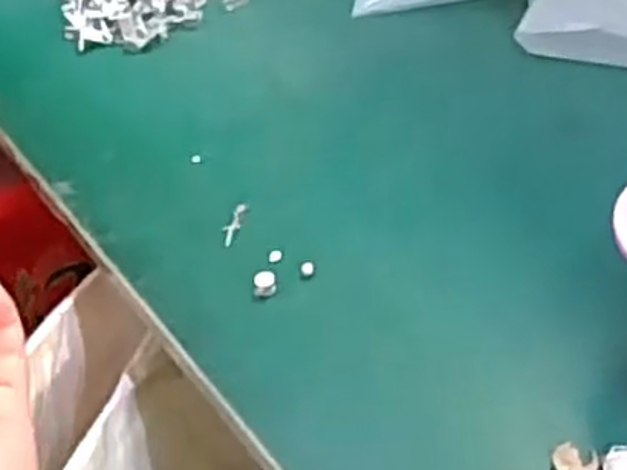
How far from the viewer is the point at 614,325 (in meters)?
0.488

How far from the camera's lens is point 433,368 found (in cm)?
49.6

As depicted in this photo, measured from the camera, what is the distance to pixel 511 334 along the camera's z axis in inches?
19.50

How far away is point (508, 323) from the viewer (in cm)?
49.9

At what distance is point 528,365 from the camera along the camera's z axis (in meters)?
0.483

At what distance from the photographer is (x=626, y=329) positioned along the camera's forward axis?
19.12 inches

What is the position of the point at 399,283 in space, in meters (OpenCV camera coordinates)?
(0.046, 0.025, 0.527)

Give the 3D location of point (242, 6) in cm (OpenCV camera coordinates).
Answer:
(-5.4, -17.2, 73.6)

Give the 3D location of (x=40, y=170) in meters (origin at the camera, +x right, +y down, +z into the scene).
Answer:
(-0.167, -0.041, 0.621)

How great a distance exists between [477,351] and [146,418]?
216mm

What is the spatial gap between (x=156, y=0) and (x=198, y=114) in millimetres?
128

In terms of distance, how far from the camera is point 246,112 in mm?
641

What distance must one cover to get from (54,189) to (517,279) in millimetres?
282

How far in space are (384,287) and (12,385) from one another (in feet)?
0.650

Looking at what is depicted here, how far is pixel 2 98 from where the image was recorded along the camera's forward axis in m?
0.679

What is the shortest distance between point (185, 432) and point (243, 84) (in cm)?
22.4

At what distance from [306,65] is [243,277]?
0.192 meters

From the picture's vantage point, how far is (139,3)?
717mm
